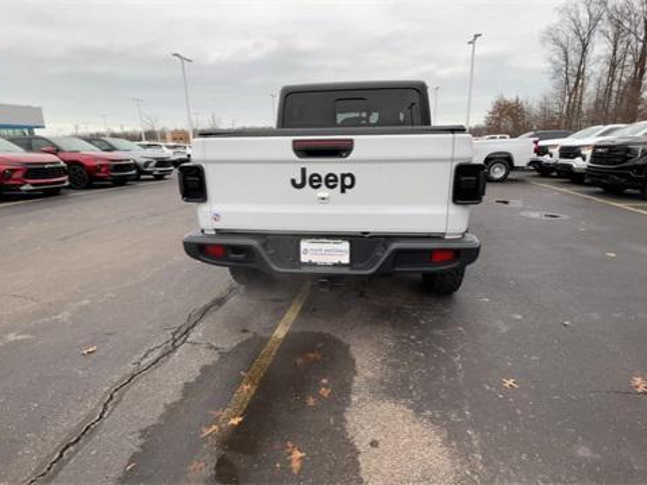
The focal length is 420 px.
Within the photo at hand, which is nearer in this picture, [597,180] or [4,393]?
[4,393]

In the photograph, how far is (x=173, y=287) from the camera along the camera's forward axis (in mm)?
4532

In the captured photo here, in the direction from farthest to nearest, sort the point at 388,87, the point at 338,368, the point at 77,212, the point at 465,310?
the point at 77,212
the point at 388,87
the point at 465,310
the point at 338,368

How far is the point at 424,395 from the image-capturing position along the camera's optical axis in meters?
2.56

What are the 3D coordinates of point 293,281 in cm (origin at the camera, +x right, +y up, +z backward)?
(-32, -42, -452)

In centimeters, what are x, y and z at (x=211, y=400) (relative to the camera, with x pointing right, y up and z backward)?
(-68, -96, -256)

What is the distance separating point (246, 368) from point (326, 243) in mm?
1025

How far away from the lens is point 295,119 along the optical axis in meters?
5.08

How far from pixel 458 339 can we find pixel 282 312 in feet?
5.00

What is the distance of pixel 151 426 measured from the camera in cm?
235

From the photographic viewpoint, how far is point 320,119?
4.98 m

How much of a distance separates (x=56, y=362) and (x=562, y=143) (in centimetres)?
1484

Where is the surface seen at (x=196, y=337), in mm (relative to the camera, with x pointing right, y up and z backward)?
(-1017, -760, -3382)

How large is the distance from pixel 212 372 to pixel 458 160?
7.20 ft

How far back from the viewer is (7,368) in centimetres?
301

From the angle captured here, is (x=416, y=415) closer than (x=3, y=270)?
Yes

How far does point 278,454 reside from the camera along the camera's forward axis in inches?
83.0

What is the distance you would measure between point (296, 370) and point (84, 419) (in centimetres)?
127

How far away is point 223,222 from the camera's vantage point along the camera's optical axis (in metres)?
3.19

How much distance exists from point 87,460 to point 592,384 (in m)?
2.96

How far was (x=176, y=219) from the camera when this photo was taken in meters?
8.39

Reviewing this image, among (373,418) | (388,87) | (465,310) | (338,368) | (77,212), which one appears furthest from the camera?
(77,212)

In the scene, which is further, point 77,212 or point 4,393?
point 77,212
